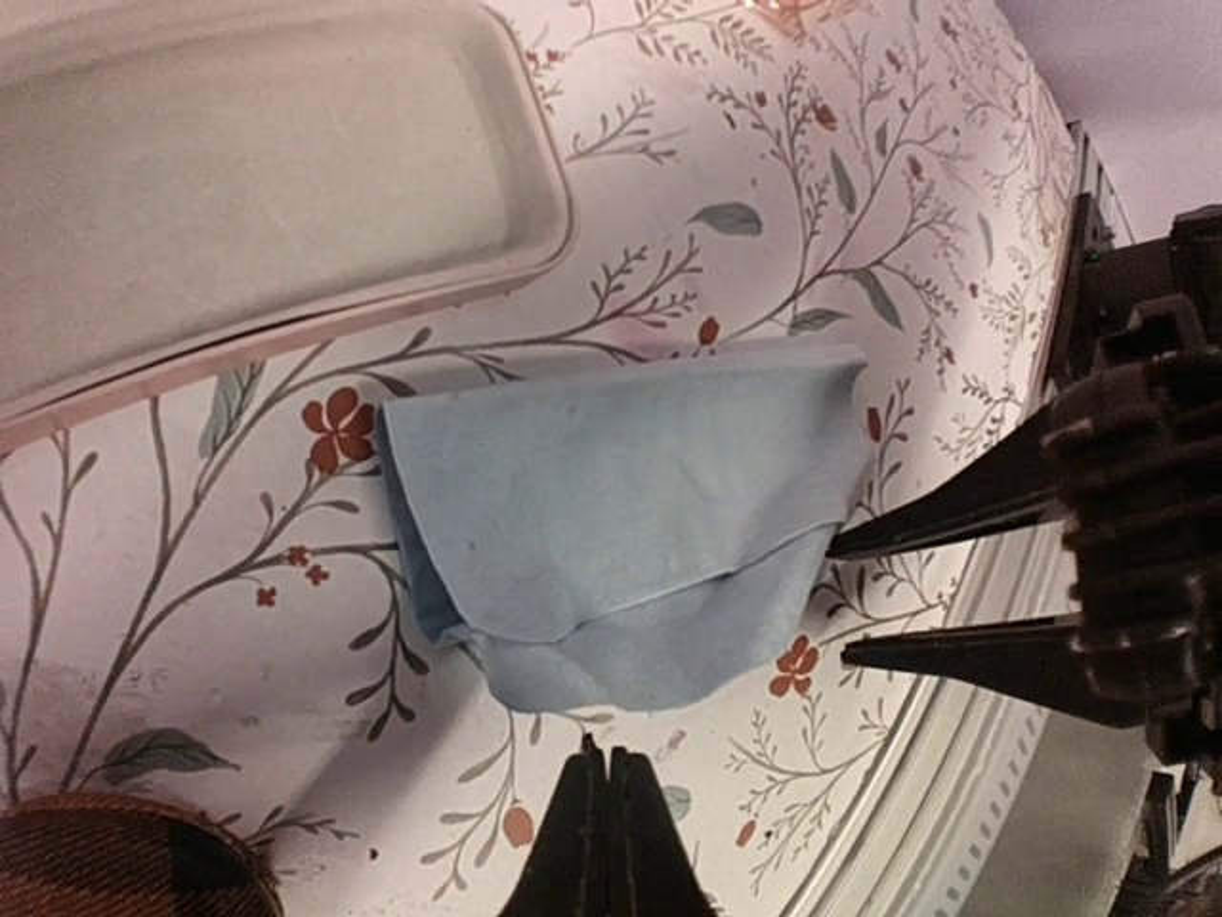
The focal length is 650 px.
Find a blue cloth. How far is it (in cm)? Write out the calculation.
Pixel: (621, 530)
Endpoints: (615, 368), (663, 707)
Apparent size = sqrt((663 - 615)**2 + (707 - 368)**2) = 342 px
True size ~ 7.6 cm
Distance from the camera = focal length * true size / apparent size = 650 * 7.6 / 342 = 14.4 cm
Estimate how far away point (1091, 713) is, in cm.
9.9
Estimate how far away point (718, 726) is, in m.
0.153
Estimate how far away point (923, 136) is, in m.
0.235
